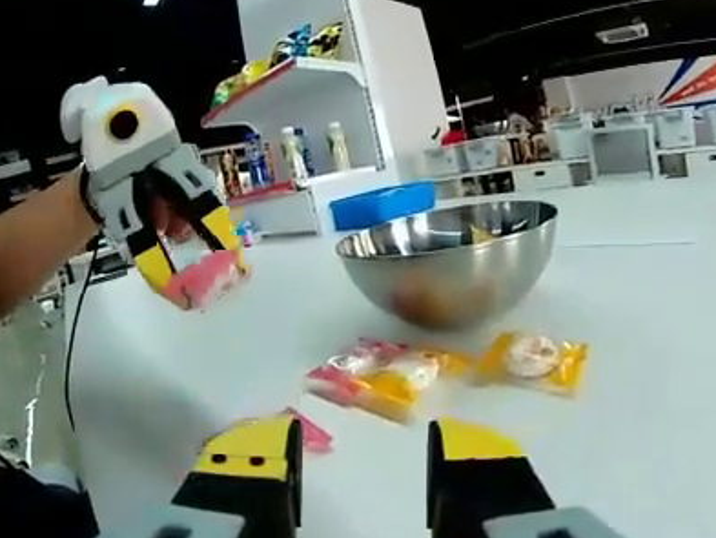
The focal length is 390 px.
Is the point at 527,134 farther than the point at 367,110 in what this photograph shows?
Yes

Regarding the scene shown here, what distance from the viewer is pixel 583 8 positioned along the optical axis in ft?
11.23

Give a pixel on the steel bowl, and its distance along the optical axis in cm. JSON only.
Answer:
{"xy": [449, 261], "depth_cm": 24.9}

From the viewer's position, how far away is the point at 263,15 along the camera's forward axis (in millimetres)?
1444

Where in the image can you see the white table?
[711,345]

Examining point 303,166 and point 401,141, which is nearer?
point 303,166

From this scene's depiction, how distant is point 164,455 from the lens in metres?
0.22

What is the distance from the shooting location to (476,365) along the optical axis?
25.7 centimetres

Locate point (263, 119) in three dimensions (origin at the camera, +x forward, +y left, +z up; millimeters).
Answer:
(1528, 410, 636)

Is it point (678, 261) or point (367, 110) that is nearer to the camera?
point (678, 261)

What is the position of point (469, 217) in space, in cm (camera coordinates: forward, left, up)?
(40.2, -12.1, 5.4)

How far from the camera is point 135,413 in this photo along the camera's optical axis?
0.917ft

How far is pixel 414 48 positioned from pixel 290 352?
142.71 inches

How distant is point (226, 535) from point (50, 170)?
24.761ft

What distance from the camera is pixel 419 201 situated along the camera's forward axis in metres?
1.11

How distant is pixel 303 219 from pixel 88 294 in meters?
0.73

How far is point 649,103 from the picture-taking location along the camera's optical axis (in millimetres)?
5205

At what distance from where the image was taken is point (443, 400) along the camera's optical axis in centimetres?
23.5

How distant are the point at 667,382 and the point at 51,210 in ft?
1.62
